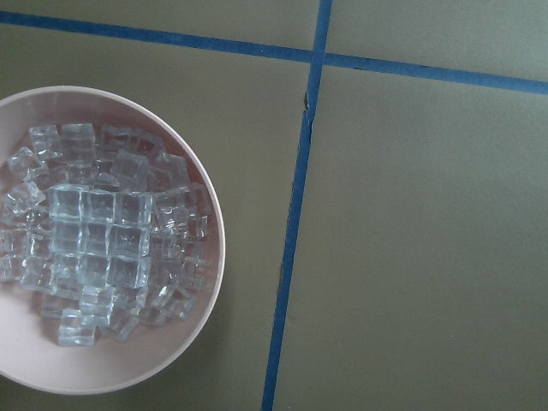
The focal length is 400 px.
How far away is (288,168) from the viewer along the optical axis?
34.2 cm

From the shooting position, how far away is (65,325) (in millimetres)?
303

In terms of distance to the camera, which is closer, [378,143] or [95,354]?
[95,354]

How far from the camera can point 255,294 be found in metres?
0.352

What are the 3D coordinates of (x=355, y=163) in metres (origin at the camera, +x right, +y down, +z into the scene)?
(0.069, -0.035, 0.341)

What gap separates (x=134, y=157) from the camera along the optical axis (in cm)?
29.5

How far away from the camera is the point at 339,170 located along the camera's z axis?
342 millimetres

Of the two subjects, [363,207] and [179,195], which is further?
[363,207]

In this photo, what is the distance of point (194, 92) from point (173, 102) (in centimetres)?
2.0

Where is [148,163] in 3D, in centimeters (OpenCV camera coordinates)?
(-9.5, -3.1, 29.6)

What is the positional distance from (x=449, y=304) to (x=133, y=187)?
284mm

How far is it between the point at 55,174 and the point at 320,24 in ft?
0.802

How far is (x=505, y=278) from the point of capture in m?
0.345

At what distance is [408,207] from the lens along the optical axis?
343 millimetres

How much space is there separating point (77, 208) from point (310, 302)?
20.5cm

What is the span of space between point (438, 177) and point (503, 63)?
0.108 metres

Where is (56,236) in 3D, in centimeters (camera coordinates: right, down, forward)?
(-16.4, 2.4, 29.8)

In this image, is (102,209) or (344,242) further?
(344,242)

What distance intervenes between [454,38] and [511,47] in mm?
49

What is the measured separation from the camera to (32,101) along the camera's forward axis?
25.7 centimetres

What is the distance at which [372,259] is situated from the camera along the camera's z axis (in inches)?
13.65
